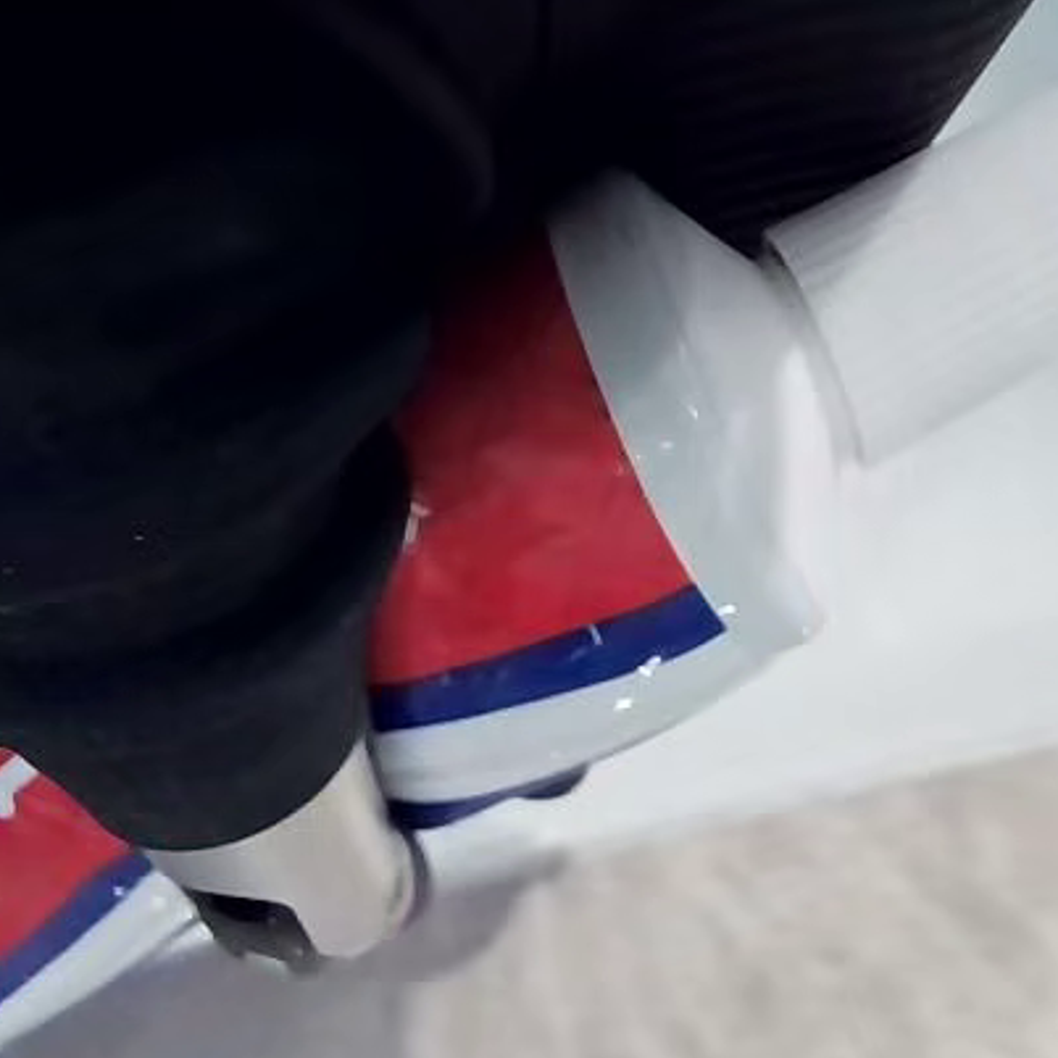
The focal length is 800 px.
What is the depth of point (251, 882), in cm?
7.8
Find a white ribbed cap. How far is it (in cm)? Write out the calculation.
Location: (1001, 248)
Opposite edges: (921, 154), (1031, 373)
Span in pixels = sqrt((1031 - 921)^2 + (373 - 154)^2) = 245 px
Actual span ≈ 2.0 cm
Depth = focal length * actual span / span in pixels = 800 * 2.0 / 245 = 6.5 cm
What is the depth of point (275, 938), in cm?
8.9
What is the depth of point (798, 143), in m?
0.063
